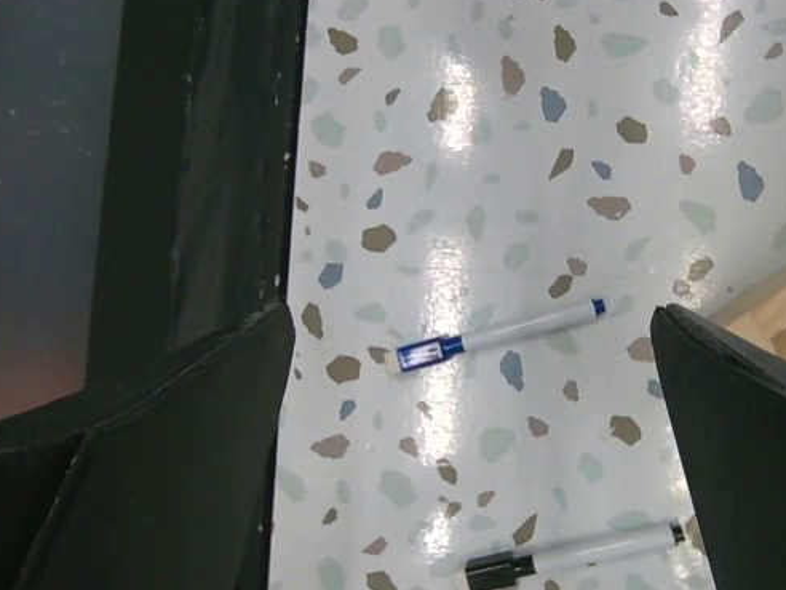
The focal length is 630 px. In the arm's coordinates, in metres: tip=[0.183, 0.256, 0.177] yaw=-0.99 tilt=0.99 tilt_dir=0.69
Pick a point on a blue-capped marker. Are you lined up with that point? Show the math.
Blue-capped marker: at (424, 354)
Where the gripper would land if it went straight down: (531, 315)
Error right in the image ≈ -0.053 m
Error up in the image ≈ -0.019 m
Image right, in the arm's axes = (cos(yaw), sin(yaw)) = (cos(-0.99), sin(-0.99)) = (0.549, -0.836)
Image up, in the arm's axes = (-sin(yaw), cos(yaw)) = (0.836, 0.549)
Move = error right * image right + error up * image up = -0.053 * (0.549, -0.836) + (-0.019) * (0.836, 0.549) = (-0.045, 0.034) m
Target = tip + move = (0.183, 0.256) + (-0.045, 0.034) = (0.138, 0.290) m
Length of the move = sqrt((-0.045)^2 + 0.034^2) = 0.056 m
Lined up (within 0.02 m)? 0.056 >= 0.02, so no
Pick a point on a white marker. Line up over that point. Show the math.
White marker: at (496, 571)
Where the gripper would land if it went straight down: (531, 315)
Error right in the image ≈ -0.017 m
Error up in the image ≈ -0.120 m
Image right, in the arm's axes = (cos(yaw), sin(yaw)) = (cos(-0.99), sin(-0.99)) = (0.549, -0.836)
Image up, in the arm's axes = (-sin(yaw), cos(yaw)) = (0.836, 0.549)
Move = error right * image right + error up * image up = -0.017 * (0.549, -0.836) + (-0.120) * (0.836, 0.549) = (-0.110, -0.052) m
Target = tip + move = (0.183, 0.256) + (-0.110, -0.052) = (0.073, 0.204) m
Length of the move = sqrt((-0.110)^2 + (-0.052)^2) = 0.122 m
Lined up before moving (within 0.02 m)? 0.122 >= 0.02, so no
